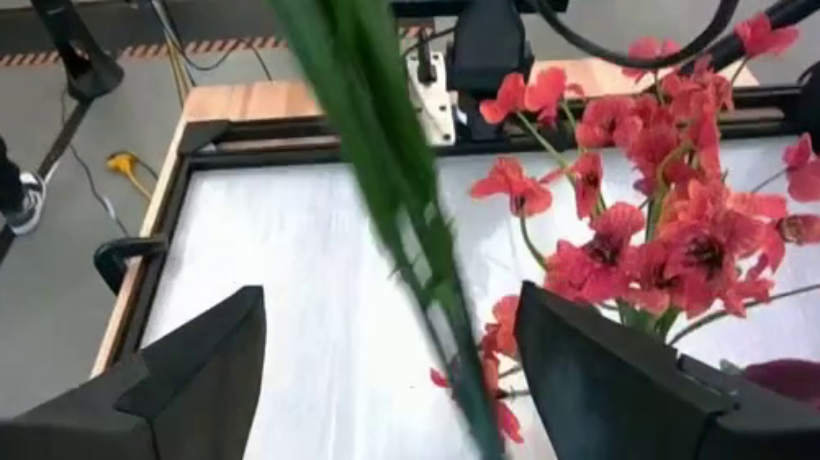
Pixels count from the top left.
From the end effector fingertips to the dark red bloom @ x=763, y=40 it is two hundred eighty-two millimetres.
